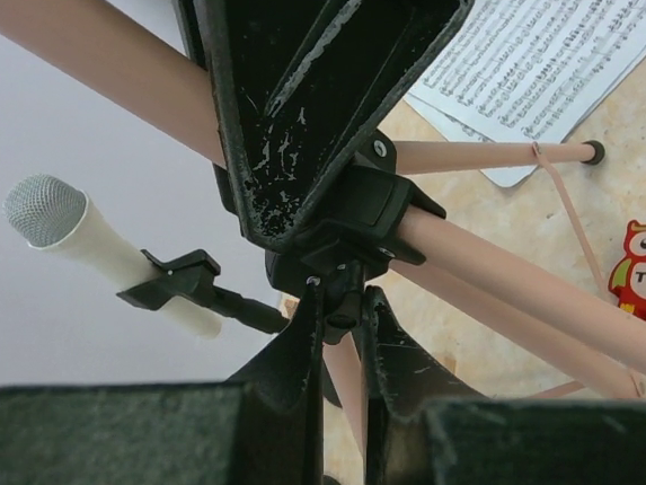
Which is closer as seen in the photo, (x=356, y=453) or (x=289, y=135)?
(x=289, y=135)

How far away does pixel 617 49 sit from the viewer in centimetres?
41.6

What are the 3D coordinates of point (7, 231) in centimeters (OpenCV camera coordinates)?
(-34.3, -1.2, 54.4)

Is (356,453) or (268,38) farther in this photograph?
(356,453)

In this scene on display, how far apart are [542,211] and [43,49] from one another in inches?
15.49

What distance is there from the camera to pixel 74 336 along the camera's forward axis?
1.834 feet

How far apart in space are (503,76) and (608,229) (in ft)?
0.79

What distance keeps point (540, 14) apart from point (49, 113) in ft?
1.92

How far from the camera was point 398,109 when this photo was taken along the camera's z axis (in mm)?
662

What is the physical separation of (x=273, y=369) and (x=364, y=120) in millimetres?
68

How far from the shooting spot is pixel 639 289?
0.30 metres

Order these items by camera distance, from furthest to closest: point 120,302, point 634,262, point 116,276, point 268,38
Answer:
1. point 120,302
2. point 116,276
3. point 634,262
4. point 268,38

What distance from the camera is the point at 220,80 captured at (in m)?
0.11

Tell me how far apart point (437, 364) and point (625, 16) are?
0.48 m

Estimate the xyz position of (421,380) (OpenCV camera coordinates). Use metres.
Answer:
(0.016, 0.023, 0.080)

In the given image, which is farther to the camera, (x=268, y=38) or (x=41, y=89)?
(x=41, y=89)

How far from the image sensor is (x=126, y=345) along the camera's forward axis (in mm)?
591

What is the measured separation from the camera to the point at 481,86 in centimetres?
54.1

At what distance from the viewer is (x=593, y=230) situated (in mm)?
365

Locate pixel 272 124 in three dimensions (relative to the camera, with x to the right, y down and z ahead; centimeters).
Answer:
(-1.2, -2.8, 11.7)

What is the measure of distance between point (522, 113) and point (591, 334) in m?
0.40

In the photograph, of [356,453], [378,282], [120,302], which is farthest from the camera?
[120,302]

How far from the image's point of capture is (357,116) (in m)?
0.12
